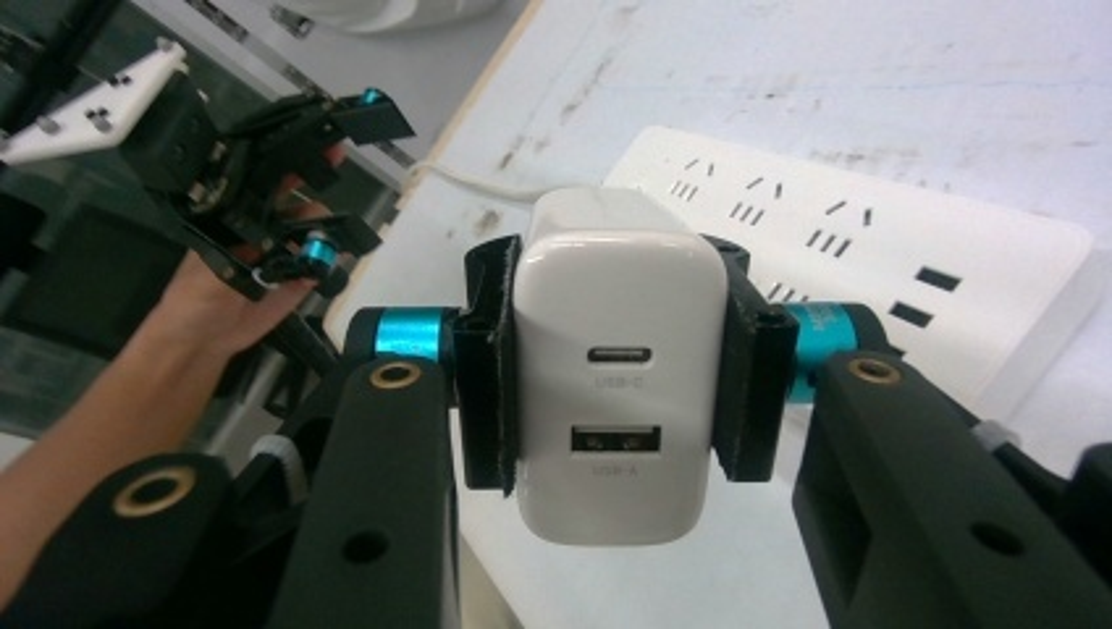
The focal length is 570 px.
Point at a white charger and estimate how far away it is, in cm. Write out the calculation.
Pixel: (620, 281)
Edges: (517, 366), (717, 366)
Apparent size = 717 - 517 = 200 px
Real size ≈ 3.2 cm
Depth = focal length * real size / apparent size = 570 * 3.2 / 200 = 9.1 cm
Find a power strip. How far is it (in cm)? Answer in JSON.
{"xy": [963, 268], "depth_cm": 17.4}
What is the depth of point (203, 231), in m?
0.29
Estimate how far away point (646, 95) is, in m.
0.39
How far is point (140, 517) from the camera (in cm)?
5.4
